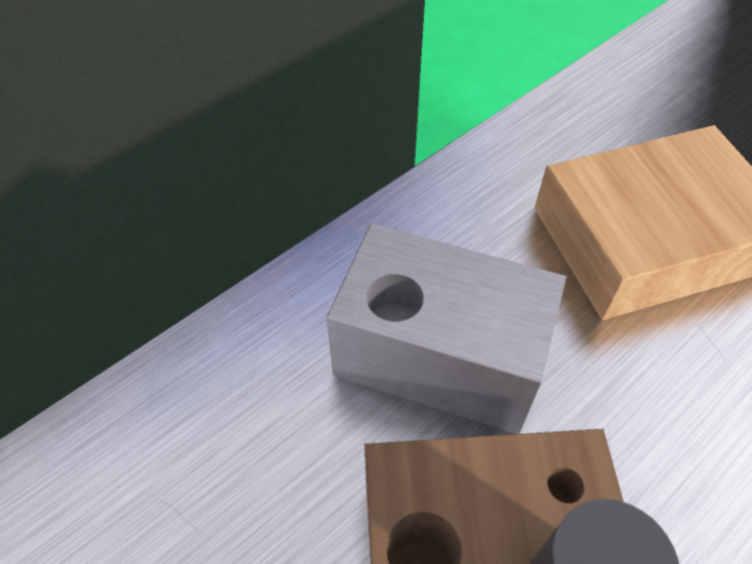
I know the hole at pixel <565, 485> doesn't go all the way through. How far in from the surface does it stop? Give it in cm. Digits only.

2.0

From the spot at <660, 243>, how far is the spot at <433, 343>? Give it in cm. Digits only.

12.3

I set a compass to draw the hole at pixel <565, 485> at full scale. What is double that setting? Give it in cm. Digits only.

1.2

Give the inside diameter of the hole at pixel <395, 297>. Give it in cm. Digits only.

2.3

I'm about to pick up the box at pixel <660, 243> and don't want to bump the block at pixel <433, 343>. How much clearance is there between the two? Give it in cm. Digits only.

3.0

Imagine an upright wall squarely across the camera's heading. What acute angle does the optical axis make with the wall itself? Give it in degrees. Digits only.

35

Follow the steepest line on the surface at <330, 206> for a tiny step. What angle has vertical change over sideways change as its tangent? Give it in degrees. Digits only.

90

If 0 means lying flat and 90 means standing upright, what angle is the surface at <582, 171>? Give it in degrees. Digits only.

0

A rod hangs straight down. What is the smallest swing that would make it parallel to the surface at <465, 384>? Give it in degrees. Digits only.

0

